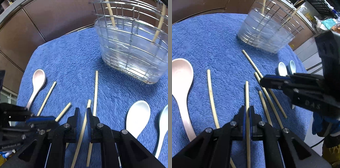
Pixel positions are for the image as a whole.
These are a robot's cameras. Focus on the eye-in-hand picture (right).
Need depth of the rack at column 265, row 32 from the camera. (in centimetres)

15.6 centimetres.

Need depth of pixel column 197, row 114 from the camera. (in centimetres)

8.2 centimetres.

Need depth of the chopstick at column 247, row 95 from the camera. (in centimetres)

13.3 centimetres.

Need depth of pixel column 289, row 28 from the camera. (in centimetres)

14.5 centimetres.

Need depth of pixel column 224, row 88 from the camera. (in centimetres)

12.0 centimetres.

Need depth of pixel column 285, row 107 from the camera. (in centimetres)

18.6 centimetres.

